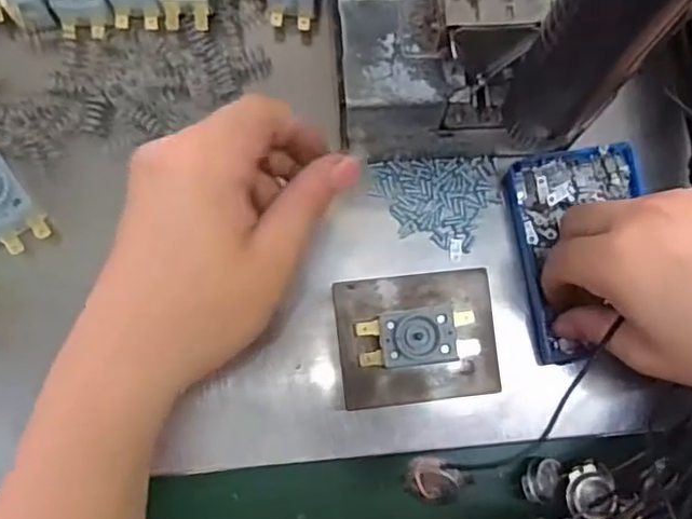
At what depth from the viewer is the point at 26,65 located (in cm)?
38.1

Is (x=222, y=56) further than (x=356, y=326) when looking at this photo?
Yes

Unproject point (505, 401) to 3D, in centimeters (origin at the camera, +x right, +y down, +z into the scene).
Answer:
(9.2, 8.2, 35.9)

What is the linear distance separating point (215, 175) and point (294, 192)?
0.036 metres

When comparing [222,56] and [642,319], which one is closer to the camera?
[642,319]

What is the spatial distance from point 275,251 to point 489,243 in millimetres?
137

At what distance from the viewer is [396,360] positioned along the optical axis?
0.312m

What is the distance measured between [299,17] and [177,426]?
22.7 cm

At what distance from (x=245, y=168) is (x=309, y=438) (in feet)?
0.494

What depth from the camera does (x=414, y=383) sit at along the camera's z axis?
0.321 m

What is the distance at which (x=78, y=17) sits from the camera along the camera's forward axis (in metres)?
0.375

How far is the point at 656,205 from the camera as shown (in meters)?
0.272

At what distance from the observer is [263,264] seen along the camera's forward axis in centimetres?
27.2

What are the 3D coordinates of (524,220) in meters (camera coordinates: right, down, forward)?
(0.099, -0.020, 0.354)

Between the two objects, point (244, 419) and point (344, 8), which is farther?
point (244, 419)

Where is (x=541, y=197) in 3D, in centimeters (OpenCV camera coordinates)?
(10.8, -3.3, 35.5)

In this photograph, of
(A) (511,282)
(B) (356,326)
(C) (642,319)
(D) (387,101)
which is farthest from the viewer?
(A) (511,282)

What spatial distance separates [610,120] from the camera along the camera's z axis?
40.4cm

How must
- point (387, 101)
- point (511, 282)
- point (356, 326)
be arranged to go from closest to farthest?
point (387, 101) → point (356, 326) → point (511, 282)

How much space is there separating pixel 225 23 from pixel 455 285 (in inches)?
7.50

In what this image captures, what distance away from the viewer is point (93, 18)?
0.376 m

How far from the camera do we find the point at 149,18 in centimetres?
37.8
